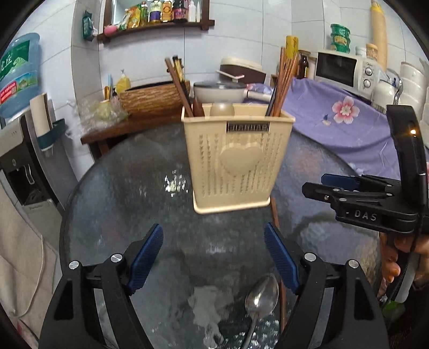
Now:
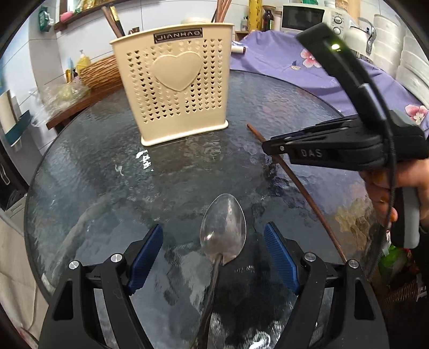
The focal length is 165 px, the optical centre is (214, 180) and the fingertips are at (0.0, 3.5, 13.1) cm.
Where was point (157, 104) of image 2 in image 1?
[217, 183]
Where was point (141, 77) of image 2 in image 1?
[209, 160]
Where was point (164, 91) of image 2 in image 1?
[225, 173]
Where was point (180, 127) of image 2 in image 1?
[231, 202]
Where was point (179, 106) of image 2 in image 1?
[234, 186]
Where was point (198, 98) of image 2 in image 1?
[252, 181]
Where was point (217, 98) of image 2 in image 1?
[267, 182]
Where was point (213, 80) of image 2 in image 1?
[267, 168]
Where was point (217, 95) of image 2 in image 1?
[267, 179]
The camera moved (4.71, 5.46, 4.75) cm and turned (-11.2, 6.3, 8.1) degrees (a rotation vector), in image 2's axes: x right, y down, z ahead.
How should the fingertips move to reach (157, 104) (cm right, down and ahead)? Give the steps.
In image 1: (217, 183)
Lens distortion: too large to triangulate
Depth: about 18.1 cm
Right of the camera: about -7.0 cm
Down from the camera: about -9.5 cm
Offset = (right, down, depth) - fingertips = (-7.0, -9.5, 18.1) - (0.0, 3.5, 13.1) = (-7.0, -13.0, 5.0) cm
Between the fingers? no
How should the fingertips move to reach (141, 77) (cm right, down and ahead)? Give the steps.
In image 1: (209, 160)
Lens distortion: too large to triangulate
Depth: about 14.6 cm
Right of the camera: about -8.2 cm
Down from the camera: about -11.6 cm
Offset = (right, down, depth) - fingertips = (-8.2, -11.6, 14.6) - (0.0, 3.5, 13.1) = (-8.2, -15.1, 1.5) cm
Between the fingers? no
